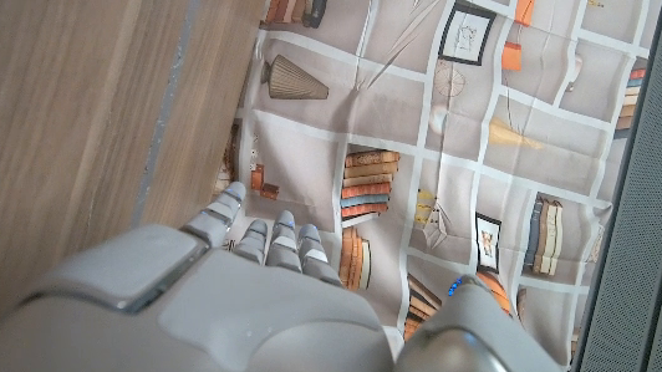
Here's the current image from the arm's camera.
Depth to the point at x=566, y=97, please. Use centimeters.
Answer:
65.2 centimeters
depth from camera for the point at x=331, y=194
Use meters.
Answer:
0.564 meters
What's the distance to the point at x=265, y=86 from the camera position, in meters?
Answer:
0.531 meters
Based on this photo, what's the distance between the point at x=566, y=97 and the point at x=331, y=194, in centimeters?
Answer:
55.6 centimeters
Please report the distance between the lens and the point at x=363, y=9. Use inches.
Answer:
22.6 inches
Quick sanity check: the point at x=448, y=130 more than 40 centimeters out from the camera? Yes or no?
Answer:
Yes
